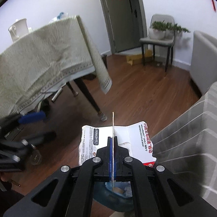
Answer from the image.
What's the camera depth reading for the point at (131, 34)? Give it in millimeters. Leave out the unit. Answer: 1943
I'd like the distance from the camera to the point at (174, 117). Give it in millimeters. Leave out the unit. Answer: 677
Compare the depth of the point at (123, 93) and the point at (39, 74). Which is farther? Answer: point at (123, 93)
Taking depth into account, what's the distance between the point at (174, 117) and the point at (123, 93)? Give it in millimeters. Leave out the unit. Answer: 525
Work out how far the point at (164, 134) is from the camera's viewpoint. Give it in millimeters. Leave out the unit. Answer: 236
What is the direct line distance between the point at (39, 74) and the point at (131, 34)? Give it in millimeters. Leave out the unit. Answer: 2447
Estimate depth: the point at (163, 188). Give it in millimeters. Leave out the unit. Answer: 40
